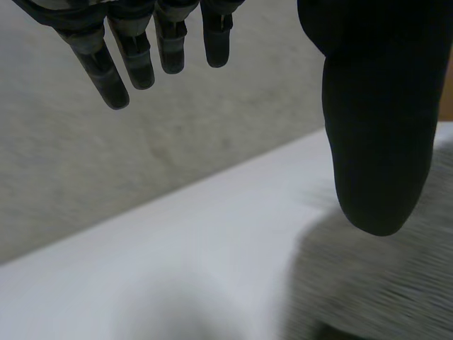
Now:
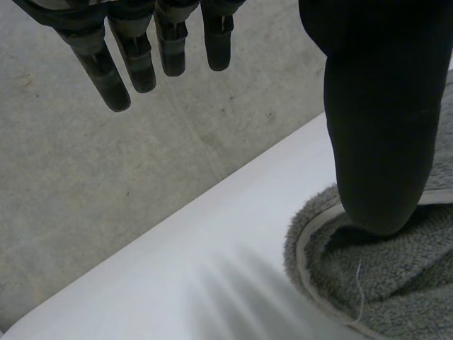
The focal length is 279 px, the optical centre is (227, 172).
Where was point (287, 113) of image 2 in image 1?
[241, 143]
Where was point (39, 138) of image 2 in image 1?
out of view
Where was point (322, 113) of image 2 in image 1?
[273, 150]
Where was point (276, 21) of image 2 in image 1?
[249, 54]
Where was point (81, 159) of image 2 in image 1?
[12, 146]
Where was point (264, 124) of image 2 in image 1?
[217, 149]
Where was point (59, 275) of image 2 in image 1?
out of view
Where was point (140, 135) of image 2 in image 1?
[86, 135]
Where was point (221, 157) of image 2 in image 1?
[167, 173]
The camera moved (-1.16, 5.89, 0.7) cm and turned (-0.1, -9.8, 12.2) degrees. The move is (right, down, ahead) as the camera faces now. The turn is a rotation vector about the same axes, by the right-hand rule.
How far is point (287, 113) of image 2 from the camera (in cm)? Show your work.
Match in image 1: (241, 143)
Lens distortion: small
Without the rotation = (241, 143) rotated by (0.1, 9.8, -12.2) degrees = (283, 134)
Parallax in y = 134 - 113 = 21 px
Pixels from centre = 134 - 172 = -38 px
Depth = (focal length × move down - pixels from centre × move ahead) / parallax = (279 × 5.89 - (-38) × 0.7) / 21 = (1643.31 - (-26.6)) / 21 = 1669.91 / 21 = 79.5 cm
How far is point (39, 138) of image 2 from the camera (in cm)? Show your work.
Match in image 1: out of view, so can't triangulate
Depth ≈ 58.3 cm
